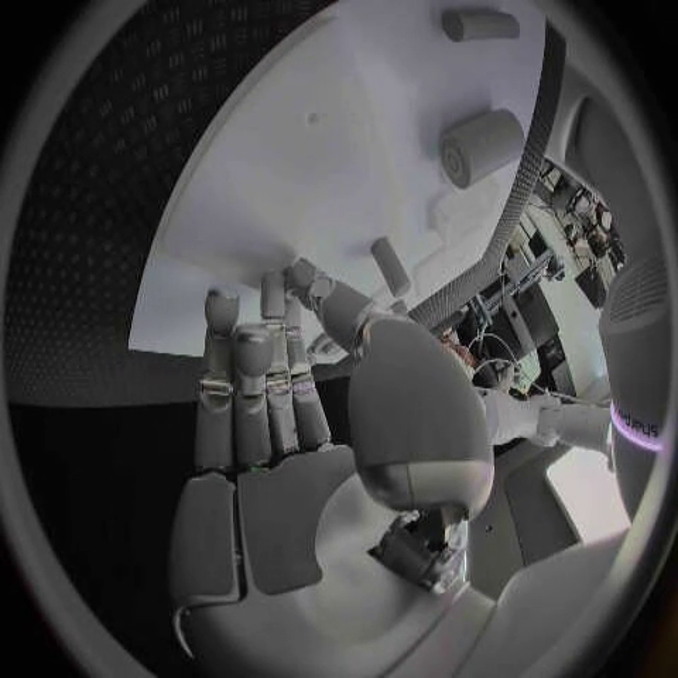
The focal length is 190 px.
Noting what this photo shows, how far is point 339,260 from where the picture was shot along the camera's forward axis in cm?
14.6

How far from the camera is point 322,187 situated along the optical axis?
9.0 centimetres

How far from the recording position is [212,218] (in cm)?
7.4

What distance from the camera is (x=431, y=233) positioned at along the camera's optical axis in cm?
17.5

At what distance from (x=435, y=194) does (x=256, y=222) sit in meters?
0.142

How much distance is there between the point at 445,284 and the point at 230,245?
383 mm

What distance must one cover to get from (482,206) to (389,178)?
0.522 feet

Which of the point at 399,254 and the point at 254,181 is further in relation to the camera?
the point at 399,254

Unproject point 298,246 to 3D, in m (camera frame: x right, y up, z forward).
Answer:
(-0.022, 0.047, 0.116)

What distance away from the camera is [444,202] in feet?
0.459

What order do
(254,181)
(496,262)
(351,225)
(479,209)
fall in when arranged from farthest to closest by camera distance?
(496,262) > (479,209) > (351,225) > (254,181)

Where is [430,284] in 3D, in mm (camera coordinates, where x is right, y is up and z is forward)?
(167, 73, 297)

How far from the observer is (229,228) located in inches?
3.27

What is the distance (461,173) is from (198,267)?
17.1 cm

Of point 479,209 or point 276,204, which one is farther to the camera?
point 479,209

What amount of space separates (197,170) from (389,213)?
126mm

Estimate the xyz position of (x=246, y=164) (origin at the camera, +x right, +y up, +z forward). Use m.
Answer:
(-0.038, 0.060, 0.064)

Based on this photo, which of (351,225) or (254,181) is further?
(351,225)

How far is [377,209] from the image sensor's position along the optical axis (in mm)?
120

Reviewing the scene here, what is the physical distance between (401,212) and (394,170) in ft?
0.129

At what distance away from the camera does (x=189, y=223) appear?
6.9 centimetres

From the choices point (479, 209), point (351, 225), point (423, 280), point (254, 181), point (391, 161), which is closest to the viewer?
point (254, 181)

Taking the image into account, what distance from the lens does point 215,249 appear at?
0.088 metres
